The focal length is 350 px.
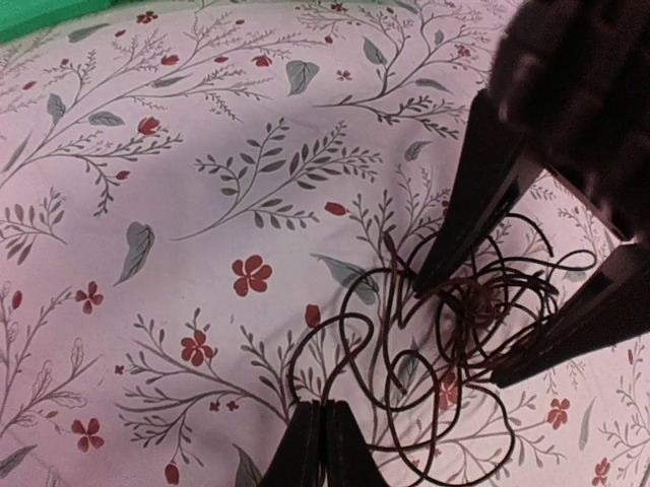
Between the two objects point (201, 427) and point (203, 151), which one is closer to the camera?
point (201, 427)

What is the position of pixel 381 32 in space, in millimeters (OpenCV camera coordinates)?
(44, -152, 222)

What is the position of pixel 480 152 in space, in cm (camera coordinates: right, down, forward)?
(4.8, -2.6, 9.6)

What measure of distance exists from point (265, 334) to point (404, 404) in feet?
0.205

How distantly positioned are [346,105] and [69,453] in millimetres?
212

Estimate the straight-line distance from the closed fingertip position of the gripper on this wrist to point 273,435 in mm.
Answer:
33

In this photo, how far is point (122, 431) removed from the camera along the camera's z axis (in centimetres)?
10.0

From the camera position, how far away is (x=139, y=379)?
0.110 m

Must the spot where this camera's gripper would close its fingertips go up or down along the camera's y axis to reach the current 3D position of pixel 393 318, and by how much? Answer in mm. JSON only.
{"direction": "up", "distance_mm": 19}

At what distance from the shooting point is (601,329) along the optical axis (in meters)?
0.077

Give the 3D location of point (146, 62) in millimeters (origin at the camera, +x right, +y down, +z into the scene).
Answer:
(-104, -105, 170)

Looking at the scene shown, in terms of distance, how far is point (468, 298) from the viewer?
0.488ft

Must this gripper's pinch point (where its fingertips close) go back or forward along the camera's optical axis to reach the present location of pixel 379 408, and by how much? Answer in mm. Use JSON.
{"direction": "forward", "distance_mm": 30}

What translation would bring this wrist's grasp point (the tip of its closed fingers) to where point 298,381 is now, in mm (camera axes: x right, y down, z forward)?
(-9, 2, 28)

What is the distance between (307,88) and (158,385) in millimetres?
164

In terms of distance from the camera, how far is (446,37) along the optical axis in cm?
24.1

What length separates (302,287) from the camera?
13.7cm

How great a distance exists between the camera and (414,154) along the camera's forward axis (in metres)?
0.177

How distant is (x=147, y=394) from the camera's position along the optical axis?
0.356ft

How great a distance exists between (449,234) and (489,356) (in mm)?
73

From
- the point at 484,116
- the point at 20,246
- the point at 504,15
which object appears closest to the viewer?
the point at 484,116

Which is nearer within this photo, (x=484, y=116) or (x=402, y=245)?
(x=484, y=116)

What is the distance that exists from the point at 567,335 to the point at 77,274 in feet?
0.593

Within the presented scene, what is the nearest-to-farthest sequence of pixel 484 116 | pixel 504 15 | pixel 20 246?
pixel 484 116, pixel 20 246, pixel 504 15

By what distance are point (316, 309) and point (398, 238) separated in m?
0.050

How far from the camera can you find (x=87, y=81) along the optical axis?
15.7cm
